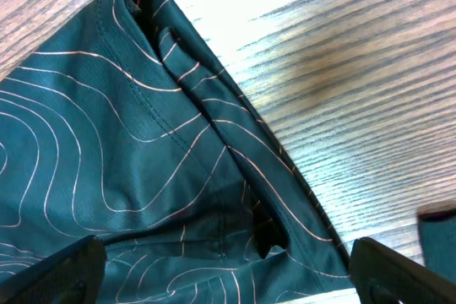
To center the garment at (120, 149) on the tool axis, the gripper moves 0.056 metres to the left and 0.013 metres up.
For the fingertips to be even with the garment at (120, 149), the arm must advance 0.058 metres.
